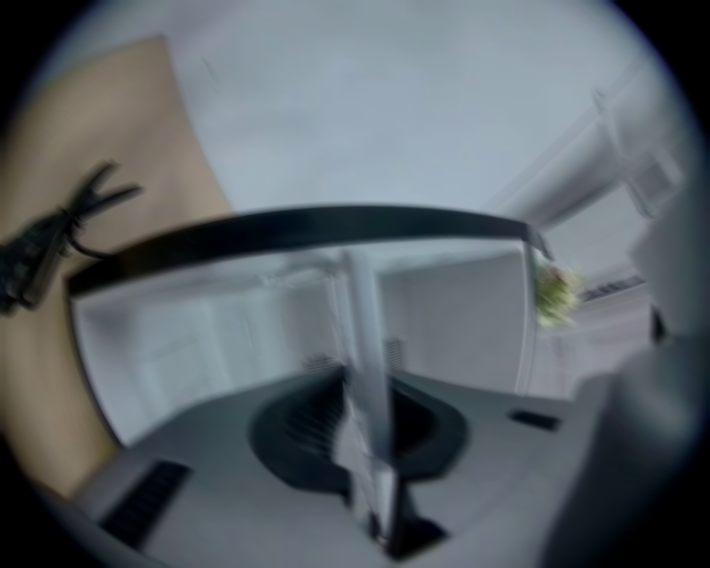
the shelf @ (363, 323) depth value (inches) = 2.3
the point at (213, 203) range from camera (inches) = 14.6
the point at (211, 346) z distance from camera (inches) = 7.3
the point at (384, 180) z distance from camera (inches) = 23.2
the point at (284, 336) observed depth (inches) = 9.1
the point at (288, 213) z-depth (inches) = 2.7
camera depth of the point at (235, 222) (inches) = 2.4
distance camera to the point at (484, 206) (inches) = 33.3
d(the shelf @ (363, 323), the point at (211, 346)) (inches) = 9.9
